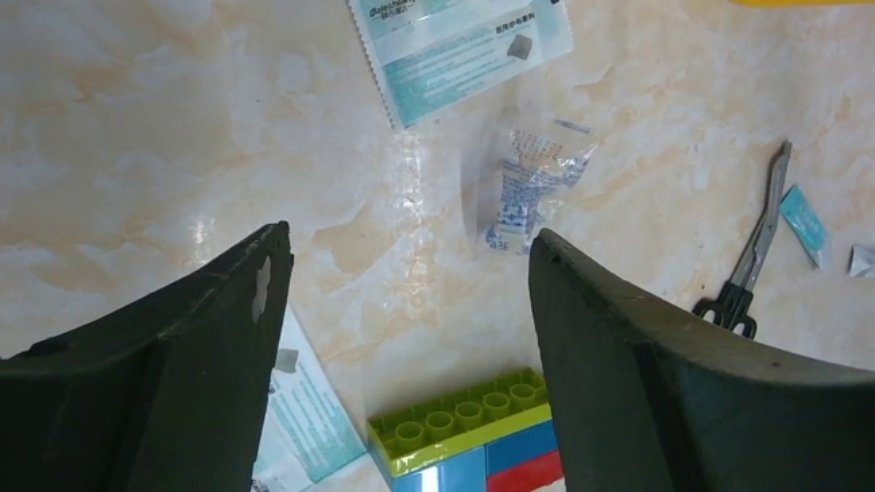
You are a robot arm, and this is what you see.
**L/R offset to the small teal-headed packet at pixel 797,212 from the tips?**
26.2cm right, roughly.

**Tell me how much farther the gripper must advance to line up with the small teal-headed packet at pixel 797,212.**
The small teal-headed packet at pixel 797,212: 14.5cm.

